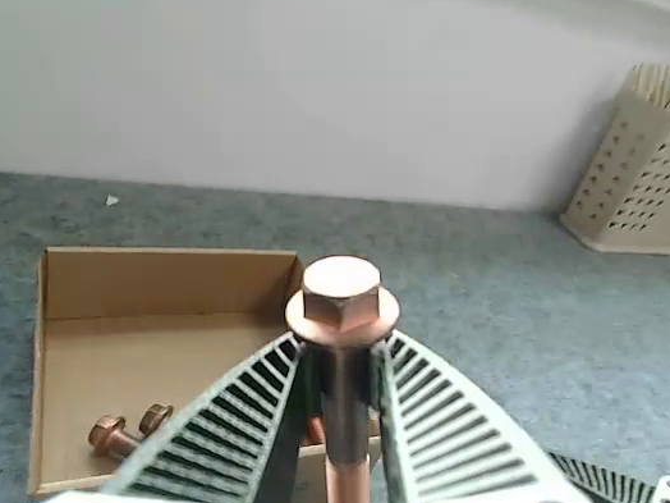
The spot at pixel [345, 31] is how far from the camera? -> 46.0 centimeters
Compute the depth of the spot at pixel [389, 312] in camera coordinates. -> 12.1 centimeters
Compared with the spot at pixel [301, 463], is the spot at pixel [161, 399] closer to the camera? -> no
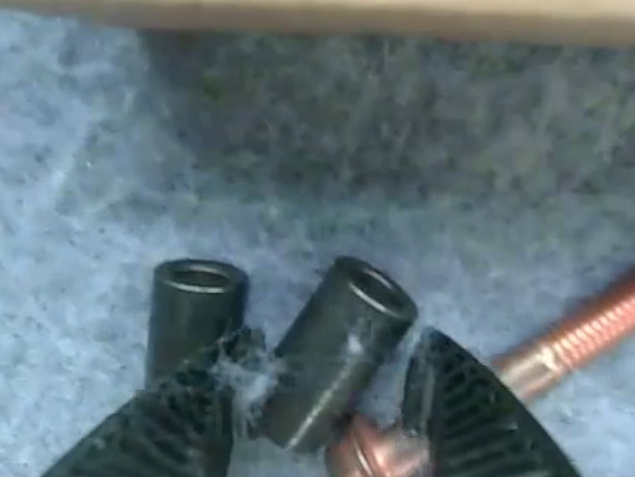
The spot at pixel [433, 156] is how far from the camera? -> 12.4 centimeters
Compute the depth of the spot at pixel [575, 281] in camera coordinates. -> 12.5 centimeters
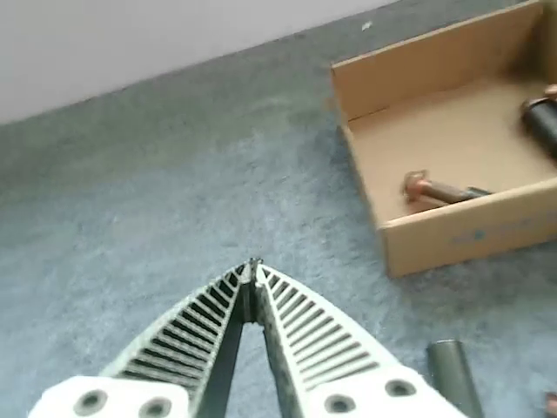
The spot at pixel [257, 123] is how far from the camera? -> 35.7 centimeters
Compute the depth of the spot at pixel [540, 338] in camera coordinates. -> 18.9 centimeters
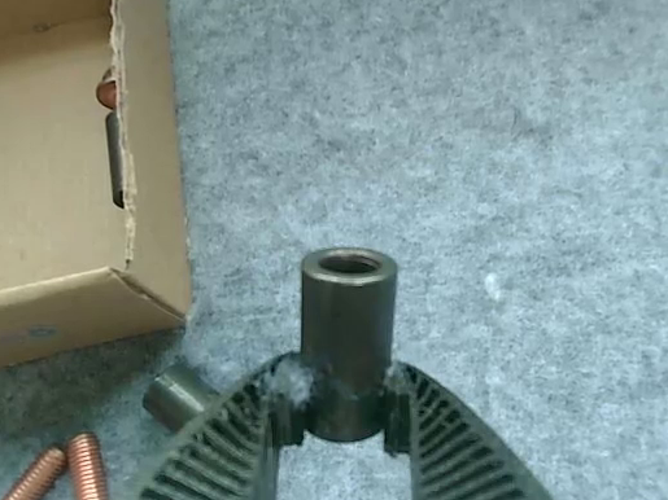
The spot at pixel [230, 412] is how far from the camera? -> 10.4 centimeters
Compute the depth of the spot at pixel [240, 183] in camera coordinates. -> 22.3 centimeters
